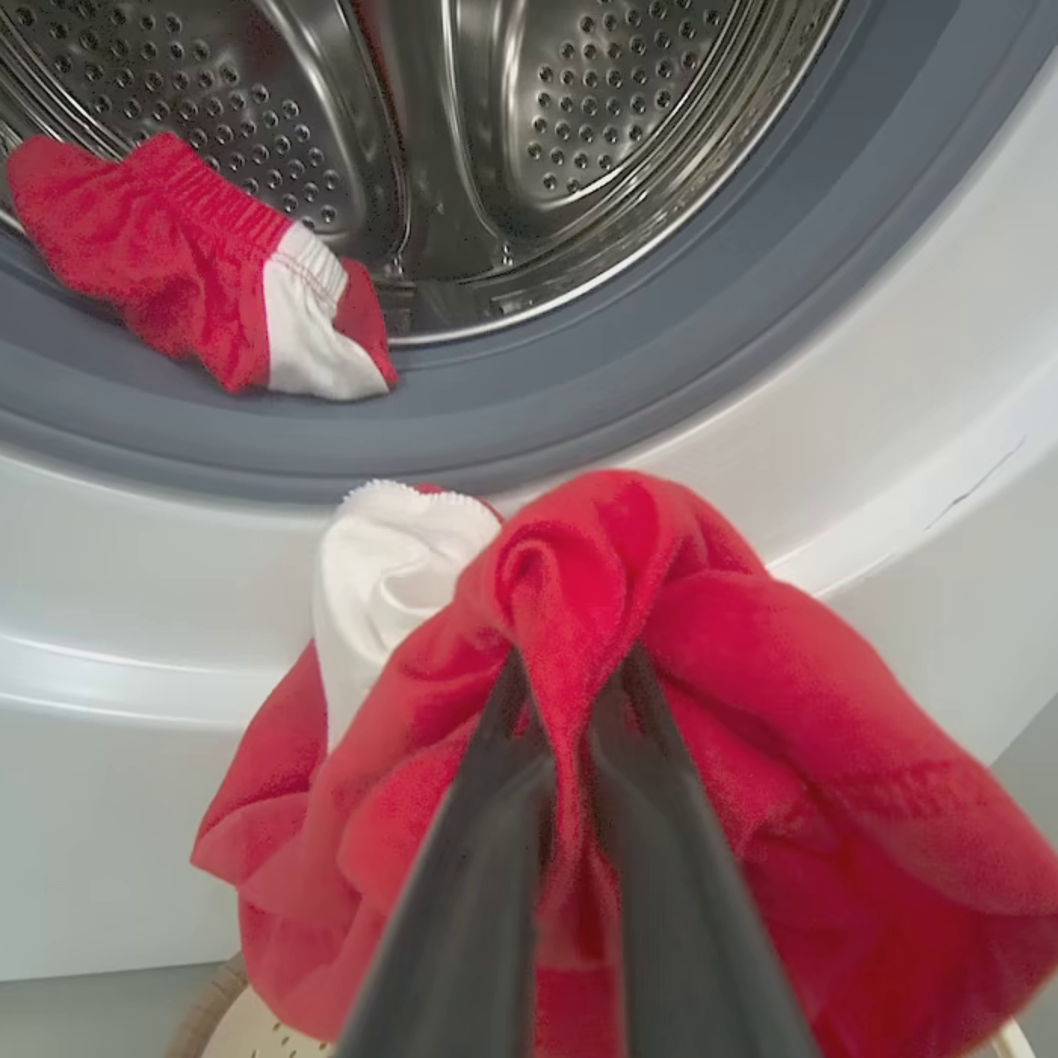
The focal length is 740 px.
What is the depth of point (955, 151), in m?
0.176
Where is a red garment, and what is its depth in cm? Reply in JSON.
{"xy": [154, 236], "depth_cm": 20.4}
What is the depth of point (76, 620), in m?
0.219
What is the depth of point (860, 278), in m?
0.197
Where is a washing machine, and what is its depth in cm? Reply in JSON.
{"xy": [919, 266], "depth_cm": 19.9}
